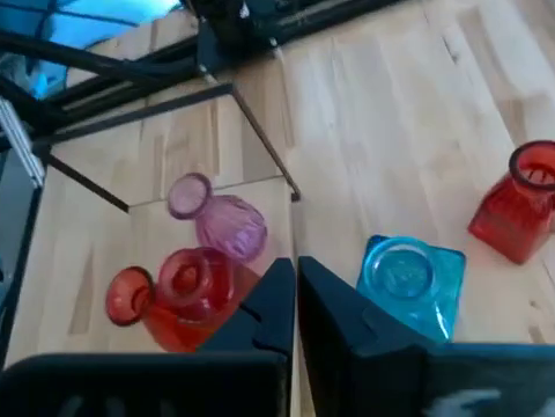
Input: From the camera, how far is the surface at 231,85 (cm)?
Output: 51 cm
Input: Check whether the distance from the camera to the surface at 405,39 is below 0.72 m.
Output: Yes
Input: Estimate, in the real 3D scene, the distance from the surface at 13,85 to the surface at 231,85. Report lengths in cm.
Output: 35 cm
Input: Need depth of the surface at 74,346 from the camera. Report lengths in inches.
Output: 17 in
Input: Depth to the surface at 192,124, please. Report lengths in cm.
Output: 52 cm
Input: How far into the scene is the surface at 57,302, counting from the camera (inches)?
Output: 19 in
